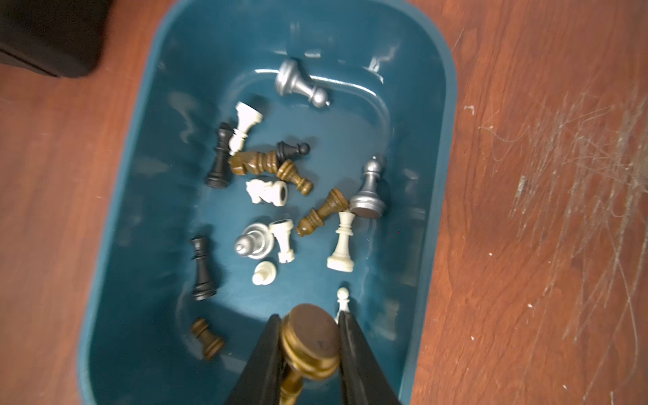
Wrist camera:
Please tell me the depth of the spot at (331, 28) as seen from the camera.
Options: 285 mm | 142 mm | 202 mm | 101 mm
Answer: 142 mm
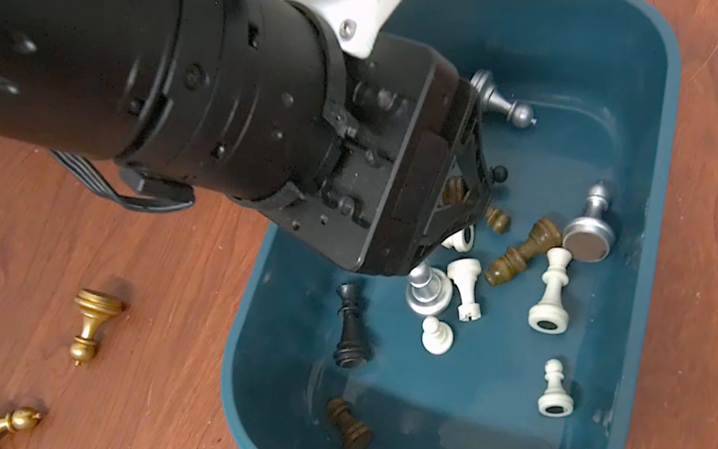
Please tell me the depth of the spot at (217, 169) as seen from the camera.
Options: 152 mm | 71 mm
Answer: 152 mm
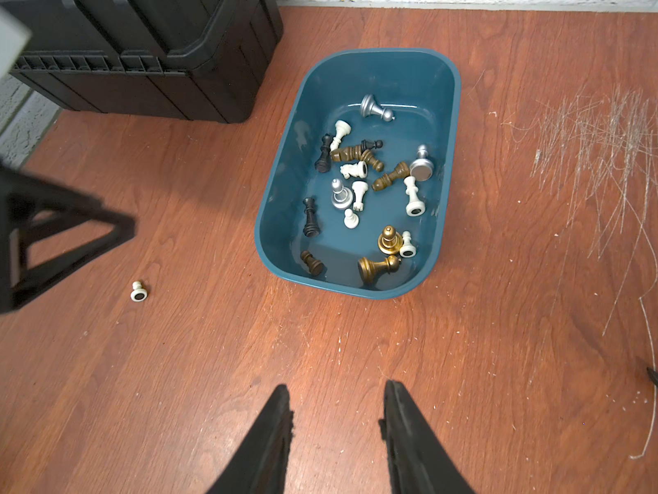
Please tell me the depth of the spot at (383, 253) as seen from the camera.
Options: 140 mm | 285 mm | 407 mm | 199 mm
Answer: 285 mm
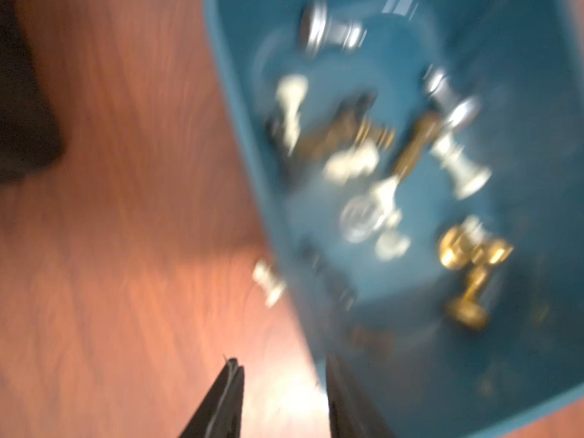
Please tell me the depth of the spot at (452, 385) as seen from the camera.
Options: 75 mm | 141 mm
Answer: 141 mm
